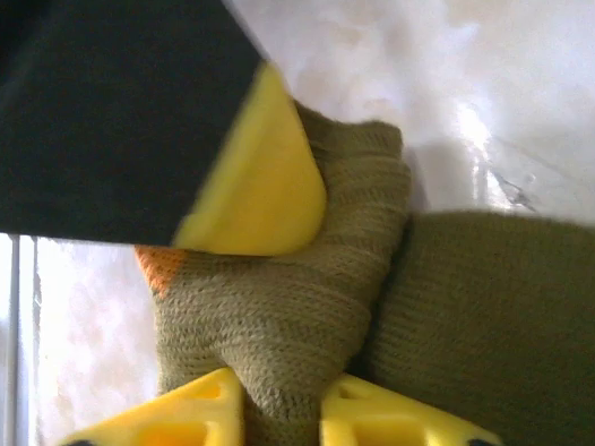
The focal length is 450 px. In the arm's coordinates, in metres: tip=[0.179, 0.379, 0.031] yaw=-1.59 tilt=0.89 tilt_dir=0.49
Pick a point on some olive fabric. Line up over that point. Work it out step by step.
Olive fabric: pixel (497, 318)
Where the gripper would land: (323, 389)
Error right in the image ≈ 0.043 m
Error up in the image ≈ 0.014 m
Image right, in the arm's axes = (cos(yaw), sin(yaw)) = (cos(-1.59), sin(-1.59)) = (-0.019, -1.000)
Image up, in the arm's axes = (-sin(yaw), cos(yaw)) = (1.000, -0.019)
Move = error right · image right + error up · image up = 0.043 · (-0.019, -1.000) + 0.014 · (1.000, -0.019) = (0.013, -0.043) m
Target = tip + move = (0.179, 0.379) + (0.013, -0.043) = (0.192, 0.336) m
Length of the move = √(0.013² + (-0.043)²) = 0.045 m
Already lined up (within 0.02 m)? 0.045 ≥ 0.02, so no
